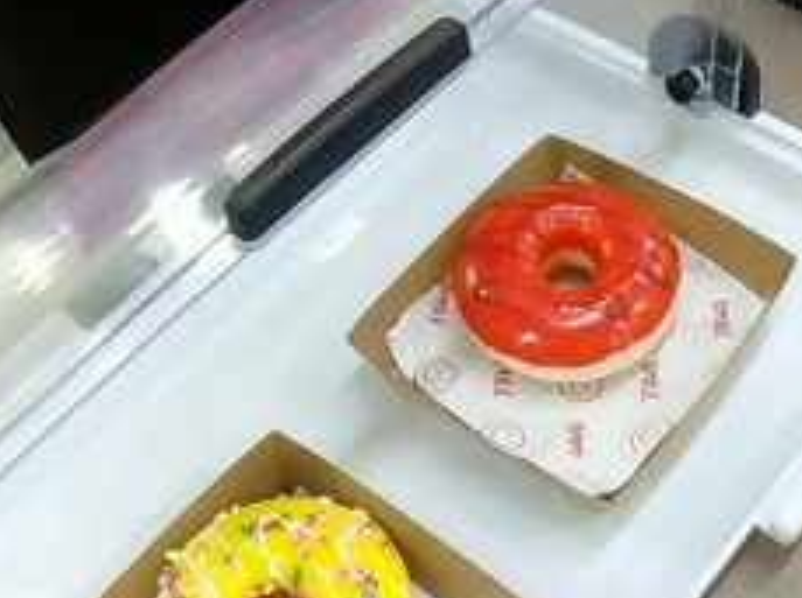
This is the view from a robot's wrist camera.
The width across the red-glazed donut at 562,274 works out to 9.0 cm.
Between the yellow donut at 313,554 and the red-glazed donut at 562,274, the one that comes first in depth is the yellow donut.
